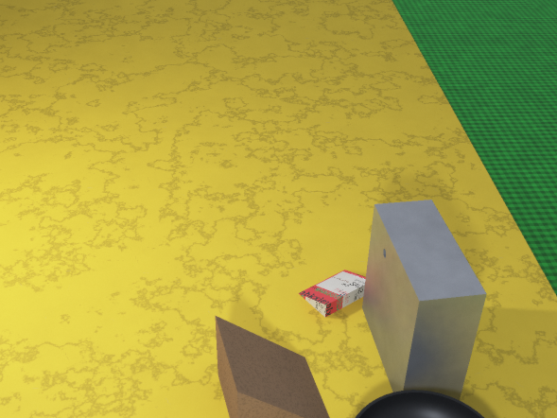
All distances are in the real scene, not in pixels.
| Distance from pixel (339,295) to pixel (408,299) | 167 millimetres |
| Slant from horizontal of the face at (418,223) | 0° |
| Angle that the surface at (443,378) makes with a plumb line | 0° |
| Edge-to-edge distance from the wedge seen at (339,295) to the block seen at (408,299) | 13 millimetres |
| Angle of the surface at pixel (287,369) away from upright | 48° |
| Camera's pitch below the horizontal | 36° |
